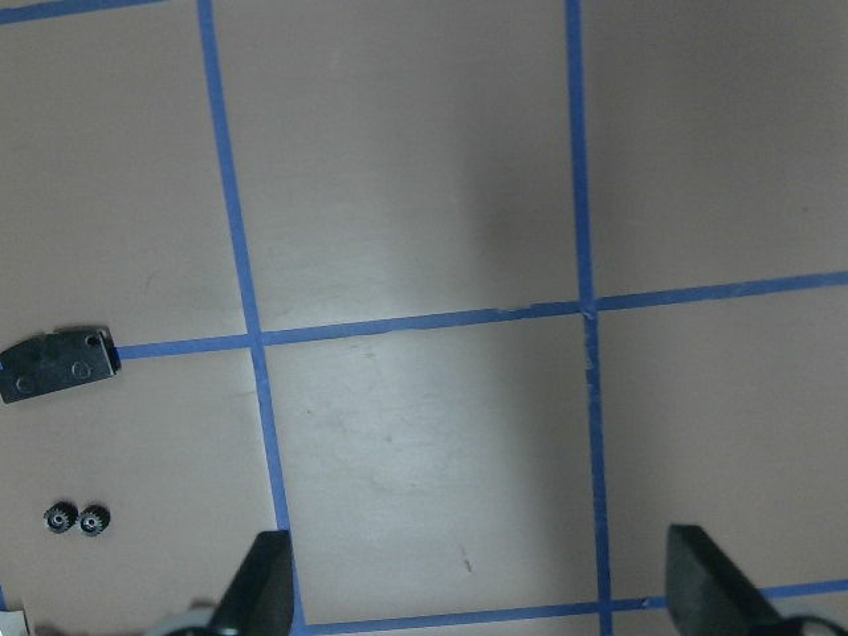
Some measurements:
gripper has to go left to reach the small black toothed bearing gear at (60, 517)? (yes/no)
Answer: Yes.
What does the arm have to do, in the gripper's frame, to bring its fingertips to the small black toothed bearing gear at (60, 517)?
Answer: Left: 299 mm; down: 130 mm; forward: 299 mm.
